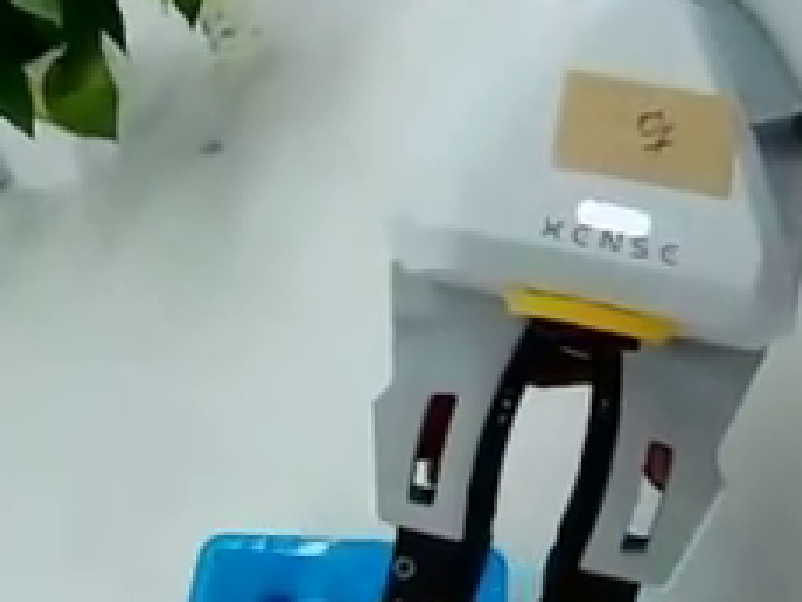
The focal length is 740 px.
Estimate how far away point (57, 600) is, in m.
0.306
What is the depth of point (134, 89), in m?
0.689
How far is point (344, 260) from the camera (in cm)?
46.3
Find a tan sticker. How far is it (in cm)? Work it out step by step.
Position in the image: (632, 131)
Edge pixels: (558, 118), (734, 148)
Size in the image = √((734 − 558)² + (148 − 118)²) = 179 px
True size ≈ 2.6 cm
Depth = focal length × true size ÷ size in the image = 740 × 2.6 ÷ 179 = 10.7 cm
